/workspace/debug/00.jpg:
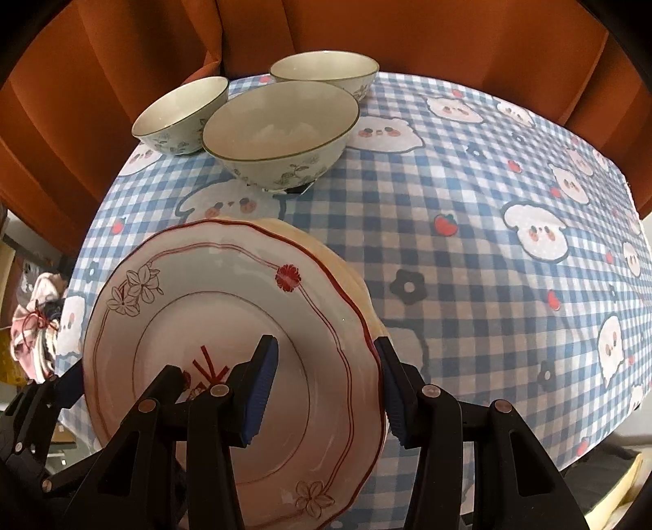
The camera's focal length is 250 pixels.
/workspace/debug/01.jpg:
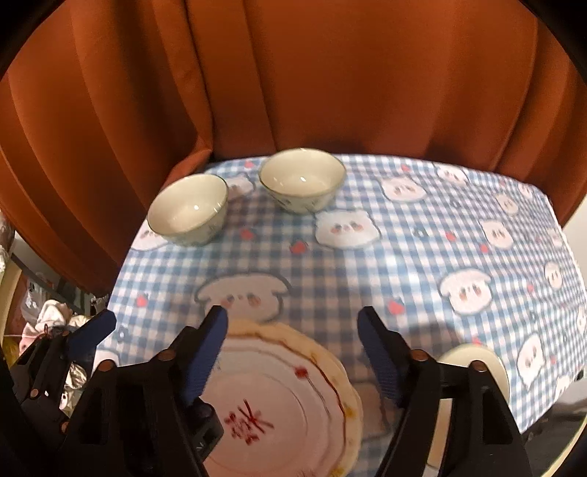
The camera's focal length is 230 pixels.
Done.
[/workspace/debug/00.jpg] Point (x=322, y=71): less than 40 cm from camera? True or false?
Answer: True
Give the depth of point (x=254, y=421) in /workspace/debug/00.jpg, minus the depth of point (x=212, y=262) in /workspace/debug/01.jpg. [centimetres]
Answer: -23.6 cm
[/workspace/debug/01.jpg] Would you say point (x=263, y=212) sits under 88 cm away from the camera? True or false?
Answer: True
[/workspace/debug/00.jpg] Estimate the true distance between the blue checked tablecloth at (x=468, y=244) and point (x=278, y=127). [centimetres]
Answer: About 20.0 cm
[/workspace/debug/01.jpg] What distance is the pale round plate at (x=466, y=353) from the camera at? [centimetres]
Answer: About 14.7 cm
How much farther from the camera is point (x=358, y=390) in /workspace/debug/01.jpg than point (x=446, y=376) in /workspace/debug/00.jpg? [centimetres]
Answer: 4.8 cm
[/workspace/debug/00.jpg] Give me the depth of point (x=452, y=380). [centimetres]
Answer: About 15.3 cm
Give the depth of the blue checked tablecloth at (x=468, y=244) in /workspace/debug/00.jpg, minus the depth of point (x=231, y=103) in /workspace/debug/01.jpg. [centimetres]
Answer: -13.7 cm
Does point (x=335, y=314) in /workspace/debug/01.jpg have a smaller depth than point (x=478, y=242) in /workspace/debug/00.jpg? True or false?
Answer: False
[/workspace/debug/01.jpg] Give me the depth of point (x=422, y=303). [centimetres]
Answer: About 25.4 cm
